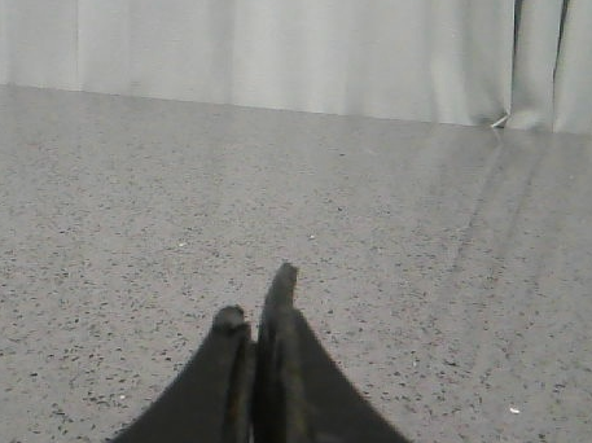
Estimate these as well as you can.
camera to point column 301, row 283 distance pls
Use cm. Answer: About 36.0 centimeters.
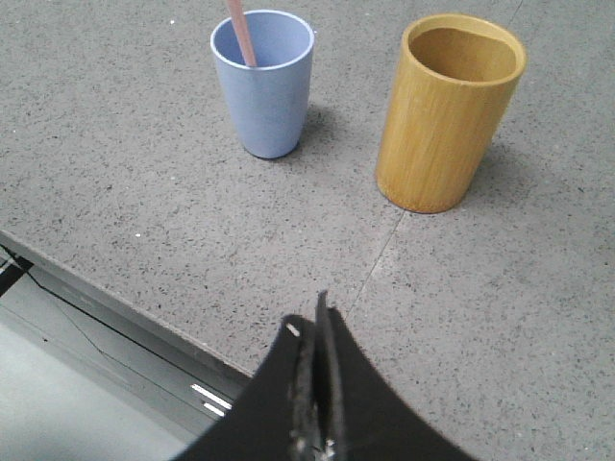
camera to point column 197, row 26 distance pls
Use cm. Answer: About 55.9 centimeters.
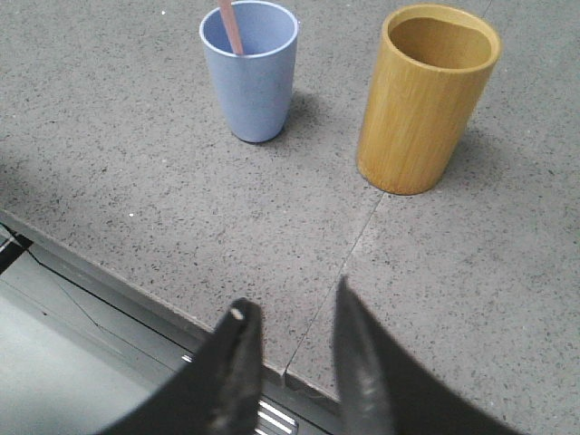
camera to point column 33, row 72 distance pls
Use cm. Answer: About 48.9 centimeters.
